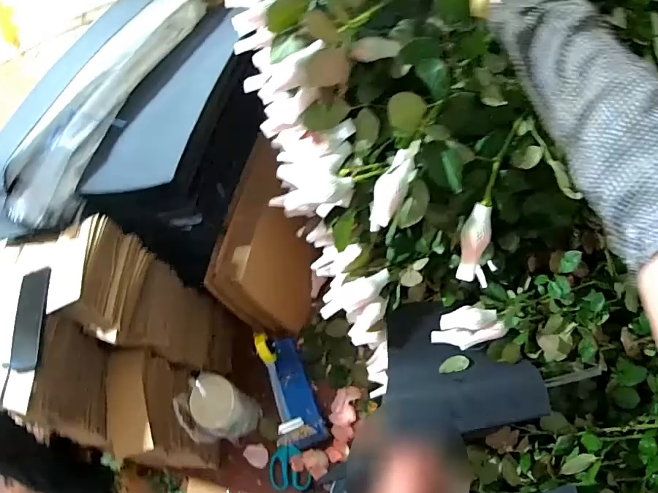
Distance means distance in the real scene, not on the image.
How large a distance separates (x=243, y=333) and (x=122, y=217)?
1.293 feet

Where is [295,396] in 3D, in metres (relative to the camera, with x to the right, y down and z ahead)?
(-0.069, 0.260, 0.765)

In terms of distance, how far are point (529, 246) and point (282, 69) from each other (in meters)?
0.468

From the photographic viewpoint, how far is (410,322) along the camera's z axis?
26.71 inches

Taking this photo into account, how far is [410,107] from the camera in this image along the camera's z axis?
1.458ft

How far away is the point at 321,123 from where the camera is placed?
51.6cm

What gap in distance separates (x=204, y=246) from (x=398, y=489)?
0.487m

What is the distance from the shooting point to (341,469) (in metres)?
0.676

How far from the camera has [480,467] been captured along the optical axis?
1.820 feet

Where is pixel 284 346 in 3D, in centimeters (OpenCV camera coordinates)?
(-8.8, 18.4, 82.6)

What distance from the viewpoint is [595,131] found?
0.900 feet

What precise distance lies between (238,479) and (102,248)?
0.464 metres

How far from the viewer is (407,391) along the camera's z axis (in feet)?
2.064

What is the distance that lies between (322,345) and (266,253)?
0.215 m

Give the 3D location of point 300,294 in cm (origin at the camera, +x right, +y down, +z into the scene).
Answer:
(-5.4, 8.9, 84.3)

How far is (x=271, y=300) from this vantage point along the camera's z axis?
2.586 ft

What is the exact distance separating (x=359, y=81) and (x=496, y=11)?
0.661ft

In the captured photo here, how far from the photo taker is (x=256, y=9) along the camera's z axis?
1.697 feet

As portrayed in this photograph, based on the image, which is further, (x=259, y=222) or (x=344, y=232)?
(x=259, y=222)
